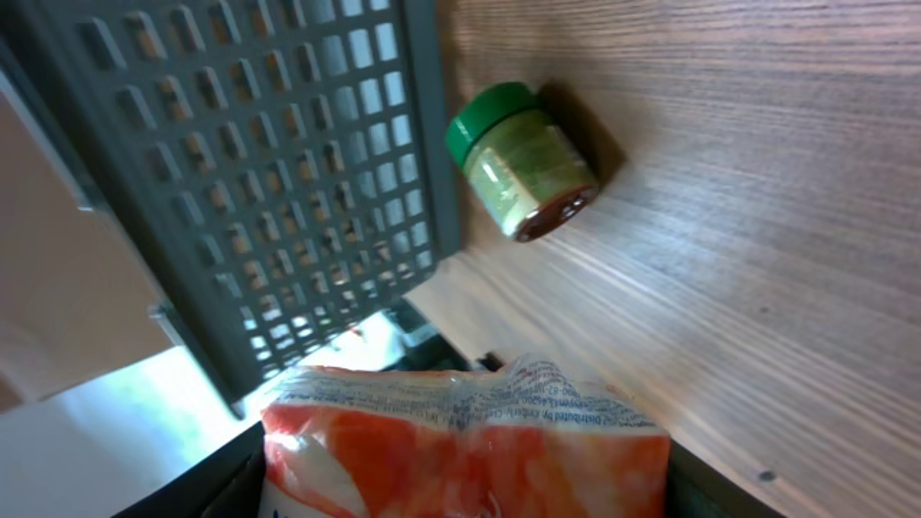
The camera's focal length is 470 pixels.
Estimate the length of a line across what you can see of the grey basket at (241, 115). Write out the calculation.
Real size ≈ 29.2 cm
Edge pixels: (91, 200), (455, 200)
Apparent size = 455 − 91 = 364 px
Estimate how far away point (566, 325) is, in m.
0.397
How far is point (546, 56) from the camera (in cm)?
29.2
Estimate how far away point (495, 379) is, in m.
0.081
